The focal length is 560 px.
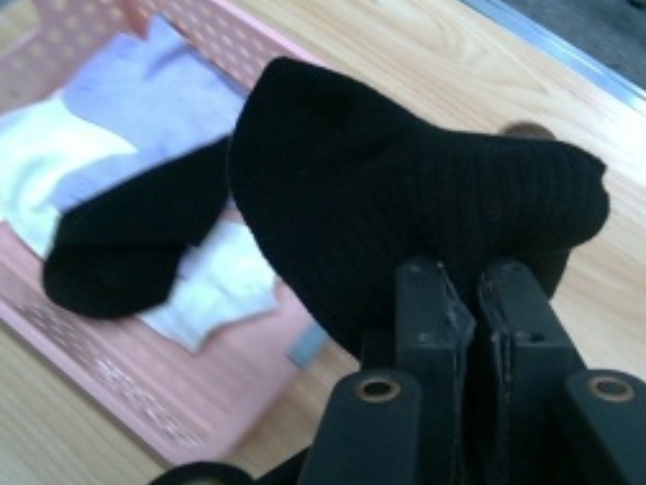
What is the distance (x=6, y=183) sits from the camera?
403 mm

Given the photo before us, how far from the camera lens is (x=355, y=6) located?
45.5 cm

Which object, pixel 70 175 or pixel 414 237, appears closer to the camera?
pixel 414 237

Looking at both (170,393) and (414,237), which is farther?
(170,393)

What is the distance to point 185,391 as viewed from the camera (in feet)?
1.136

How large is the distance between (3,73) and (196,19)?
0.131m

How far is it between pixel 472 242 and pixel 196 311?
271 mm

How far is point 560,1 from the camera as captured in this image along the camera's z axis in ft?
4.020

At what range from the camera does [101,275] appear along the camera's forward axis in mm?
353

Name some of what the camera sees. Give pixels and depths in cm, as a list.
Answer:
- basket (155, 388): 34.9 cm

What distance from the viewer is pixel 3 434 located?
350 millimetres

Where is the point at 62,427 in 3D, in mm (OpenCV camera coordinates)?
(-150, 109, 348)

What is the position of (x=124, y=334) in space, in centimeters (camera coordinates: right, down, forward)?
(-12.0, 5.7, 36.3)

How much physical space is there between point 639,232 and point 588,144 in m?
0.076

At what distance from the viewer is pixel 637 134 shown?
0.391 meters

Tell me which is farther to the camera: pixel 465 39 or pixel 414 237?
pixel 465 39

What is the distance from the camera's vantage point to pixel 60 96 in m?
0.437

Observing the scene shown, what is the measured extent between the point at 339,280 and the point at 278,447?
9.07 inches
